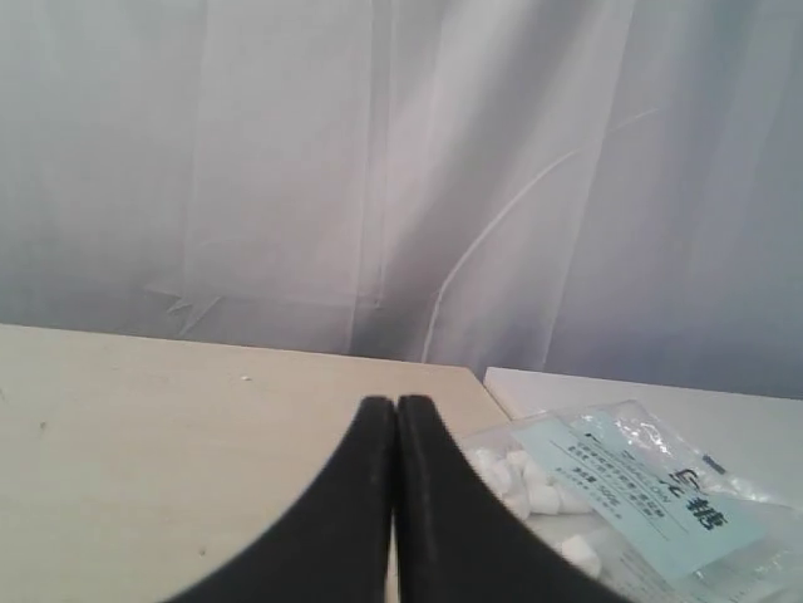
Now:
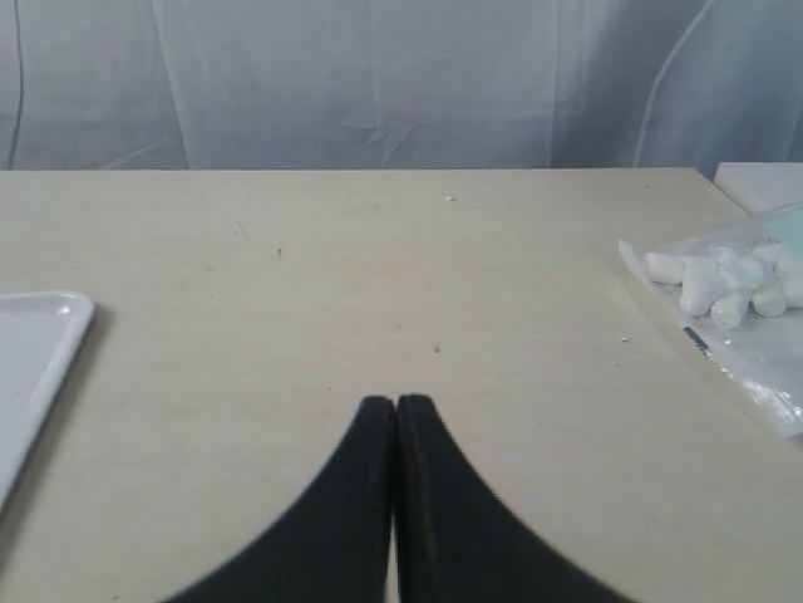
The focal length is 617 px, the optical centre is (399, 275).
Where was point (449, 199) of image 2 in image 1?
[245, 378]
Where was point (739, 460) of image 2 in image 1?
out of view
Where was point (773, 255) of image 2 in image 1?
[521, 461]
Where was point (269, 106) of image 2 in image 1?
[66, 260]
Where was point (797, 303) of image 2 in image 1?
[539, 509]
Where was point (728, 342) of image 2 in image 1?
hidden
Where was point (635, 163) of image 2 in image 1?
[423, 358]
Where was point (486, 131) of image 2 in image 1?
[291, 312]
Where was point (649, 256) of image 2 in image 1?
hidden
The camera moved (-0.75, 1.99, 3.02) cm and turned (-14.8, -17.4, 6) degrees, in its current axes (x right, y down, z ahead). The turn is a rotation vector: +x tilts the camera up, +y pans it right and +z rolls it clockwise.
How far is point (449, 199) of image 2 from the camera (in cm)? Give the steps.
Same point in image 1: (245, 378)
Lens distortion: small
Without the rotation = (245, 378) rotated by (14.8, 17.4, -6) degrees = (440, 221)
Shift in y = 221 - 199 = 22 px
Pixels from centre = 221 - 275 = -54 px
Depth = (focal length * move down - pixels from centre * move ahead) / shift = (617 * 1.99 - (-54) * 3.02) / 22 = (1227.83 - (-163.08)) / 22 = 1390.91 / 22 = 63.2 cm
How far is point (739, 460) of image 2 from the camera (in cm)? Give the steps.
Same point in image 1: out of view, so can't triangulate
Depth by eye ~ 33.9 cm
